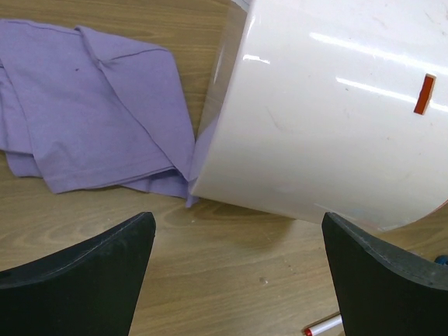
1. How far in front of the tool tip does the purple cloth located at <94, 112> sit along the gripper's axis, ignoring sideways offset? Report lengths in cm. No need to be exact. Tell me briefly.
About 17 cm along the axis.
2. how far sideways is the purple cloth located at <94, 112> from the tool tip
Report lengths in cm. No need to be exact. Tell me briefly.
Roughly 16 cm to the left.
